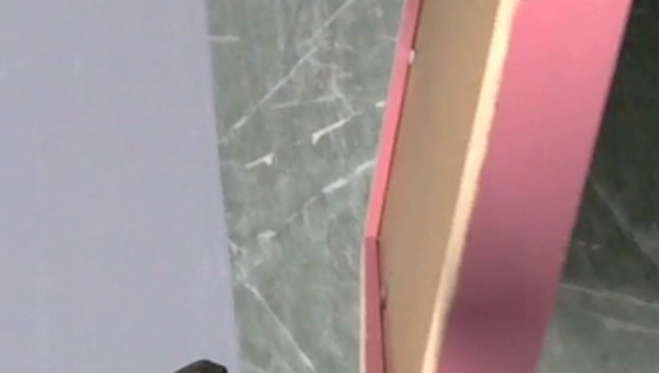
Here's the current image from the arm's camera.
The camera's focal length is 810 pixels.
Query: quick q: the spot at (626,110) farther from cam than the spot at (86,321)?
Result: No
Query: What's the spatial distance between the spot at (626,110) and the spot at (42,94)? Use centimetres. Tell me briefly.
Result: roughly 47.8 cm
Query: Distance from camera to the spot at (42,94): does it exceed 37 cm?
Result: Yes
